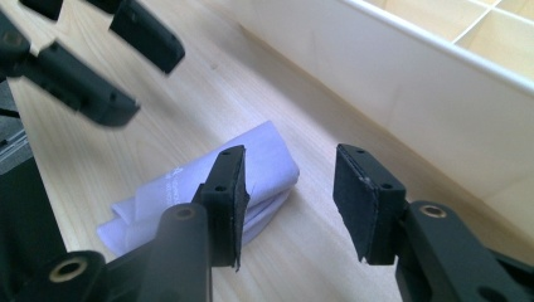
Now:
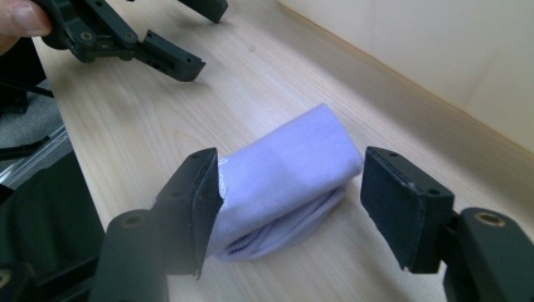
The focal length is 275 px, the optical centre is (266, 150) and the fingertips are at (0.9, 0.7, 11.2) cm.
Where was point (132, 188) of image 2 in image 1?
[93, 194]
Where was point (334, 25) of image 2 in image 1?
[287, 51]
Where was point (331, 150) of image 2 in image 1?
[272, 162]
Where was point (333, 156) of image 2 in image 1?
[273, 167]
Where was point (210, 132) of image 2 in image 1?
[171, 142]
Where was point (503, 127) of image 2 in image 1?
[415, 145]
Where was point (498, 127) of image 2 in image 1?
[412, 145]
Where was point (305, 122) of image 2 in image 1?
[252, 137]
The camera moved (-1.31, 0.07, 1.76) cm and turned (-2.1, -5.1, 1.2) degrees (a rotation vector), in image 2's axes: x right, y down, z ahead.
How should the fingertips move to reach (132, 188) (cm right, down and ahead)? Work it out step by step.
Same point in image 1: (93, 194)
Lens distortion: small
Without the rotation = (93, 194) rotated by (2.1, 5.1, -1.2) degrees = (127, 185)
Shift in x = 127 - 132 = -5 px, too small to triangulate
Depth by eye ≈ 17.5 cm
Right of the camera = (x - centre x) · depth / focal length = (132 - 266) · 17.5 / 275 = -8.5 cm
Down from the camera = (y - centre y) · depth / focal length = (188 - 150) · 17.5 / 275 = 2.4 cm
From the fingertips = (right, down, depth) - fingertips = (-8.5, 2.4, 17.5) - (0.9, 0.7, 11.2) = (-9.4, 1.7, 6.3) cm
Would the fingertips close on that exact spot? no
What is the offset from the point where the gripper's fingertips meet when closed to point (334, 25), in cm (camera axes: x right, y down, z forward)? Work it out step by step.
Same point in image 1: (287, 51)
Lens distortion: small
Without the rotation = (287, 51) rotated by (2.1, 5.1, -1.2) degrees = (310, 38)
Shift in x = 310 - 334 = -24 px
Pixels from centre = 310 - 266 = 44 px
Depth = (focal length · move right - pixels from centre · move ahead) / shift = (275 · (-1.31) - 44 · 1.76) / (-24) = (-360.25 - 77.44) / (-24) = -437.69 / (-24) = 18.2 cm
Right of the camera = (x - centre x) · depth / focal length = (334 - 266) · 18.2 / 275 = 4.5 cm
Down from the camera = (y - centre y) · depth / focal length = (25 - 150) · 18.2 / 275 = -8.3 cm
From the fingertips = (right, down, depth) - fingertips = (4.5, -8.3, 18.2) - (0.9, 0.7, 11.2) = (3.6, -9.0, 7.0) cm
Would the fingertips close on that exact spot? no
